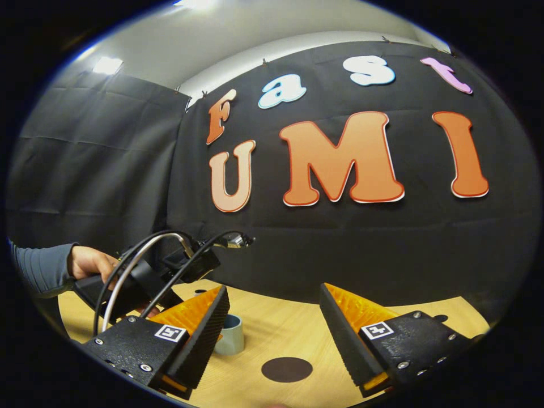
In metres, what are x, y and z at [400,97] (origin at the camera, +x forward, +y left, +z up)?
(0.354, -0.399, 0.384)

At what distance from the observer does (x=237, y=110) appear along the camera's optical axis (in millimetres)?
781

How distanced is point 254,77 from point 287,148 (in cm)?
62.5

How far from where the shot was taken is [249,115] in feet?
2.370

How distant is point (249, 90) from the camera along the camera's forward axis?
75.9cm

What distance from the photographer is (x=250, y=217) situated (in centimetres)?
66.0

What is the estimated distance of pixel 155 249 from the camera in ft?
2.635

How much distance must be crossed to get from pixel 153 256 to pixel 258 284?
0.607 m

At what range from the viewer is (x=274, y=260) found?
1.930 feet

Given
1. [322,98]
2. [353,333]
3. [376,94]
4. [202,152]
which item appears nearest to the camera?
[353,333]

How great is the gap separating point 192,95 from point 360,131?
1.417 m

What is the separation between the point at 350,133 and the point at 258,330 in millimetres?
653

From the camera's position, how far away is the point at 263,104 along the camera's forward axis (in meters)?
0.681

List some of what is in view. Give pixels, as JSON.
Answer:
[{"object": "cup", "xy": [232, 334]}, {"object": "coaster", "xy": [287, 369]}]

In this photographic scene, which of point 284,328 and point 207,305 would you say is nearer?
point 207,305

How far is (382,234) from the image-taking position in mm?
399

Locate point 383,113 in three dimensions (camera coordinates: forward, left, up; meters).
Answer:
(0.393, -0.326, 0.305)

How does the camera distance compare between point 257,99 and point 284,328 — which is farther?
point 257,99
